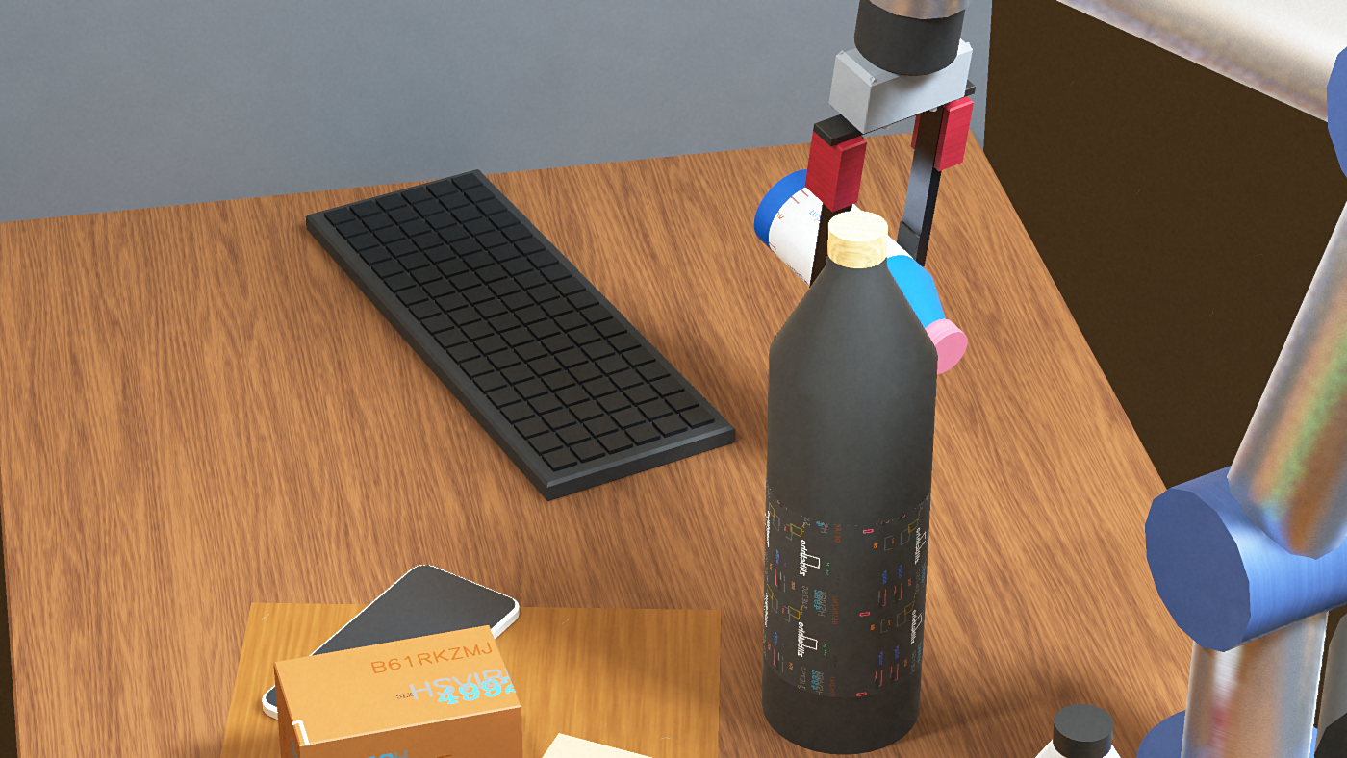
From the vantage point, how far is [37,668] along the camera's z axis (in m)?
1.984

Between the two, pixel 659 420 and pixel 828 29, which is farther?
pixel 828 29

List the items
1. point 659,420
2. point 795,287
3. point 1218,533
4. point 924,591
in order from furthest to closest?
point 795,287 > point 659,420 > point 924,591 > point 1218,533

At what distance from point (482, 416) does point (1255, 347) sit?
1.459m

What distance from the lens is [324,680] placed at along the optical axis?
184.9 centimetres

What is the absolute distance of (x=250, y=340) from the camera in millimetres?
2266

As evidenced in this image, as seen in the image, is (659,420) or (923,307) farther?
(659,420)

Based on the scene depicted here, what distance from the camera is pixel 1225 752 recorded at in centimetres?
182.0

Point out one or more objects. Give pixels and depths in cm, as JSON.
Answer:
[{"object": "bottle", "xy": [848, 503], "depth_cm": 182.8}]

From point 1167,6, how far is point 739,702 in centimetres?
50.0

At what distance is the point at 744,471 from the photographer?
2.145 meters

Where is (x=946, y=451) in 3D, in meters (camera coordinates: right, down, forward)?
(0.168, 0.045, 2.163)

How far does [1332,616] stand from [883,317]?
1412mm

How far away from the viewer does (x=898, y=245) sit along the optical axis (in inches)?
81.21

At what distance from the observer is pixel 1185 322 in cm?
349.7

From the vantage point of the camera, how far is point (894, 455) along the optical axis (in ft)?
5.963

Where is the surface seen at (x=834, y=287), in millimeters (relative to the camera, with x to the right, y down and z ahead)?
(82, -47, 1791)

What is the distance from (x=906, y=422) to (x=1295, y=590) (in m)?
0.217
